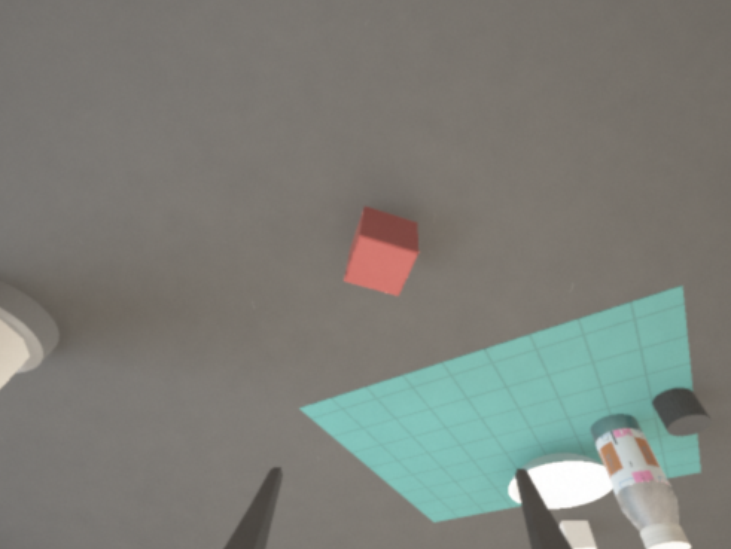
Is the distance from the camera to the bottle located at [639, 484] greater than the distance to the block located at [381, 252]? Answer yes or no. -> yes
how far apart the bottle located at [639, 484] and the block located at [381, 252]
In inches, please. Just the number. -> 11.5
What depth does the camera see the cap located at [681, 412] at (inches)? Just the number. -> 11.9
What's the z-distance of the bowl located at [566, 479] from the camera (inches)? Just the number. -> 16.5
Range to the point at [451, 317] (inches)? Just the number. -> 11.3
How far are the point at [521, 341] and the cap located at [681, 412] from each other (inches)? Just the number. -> 6.0
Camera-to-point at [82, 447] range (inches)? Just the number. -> 17.5
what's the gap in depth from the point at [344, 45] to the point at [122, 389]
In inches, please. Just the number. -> 7.3
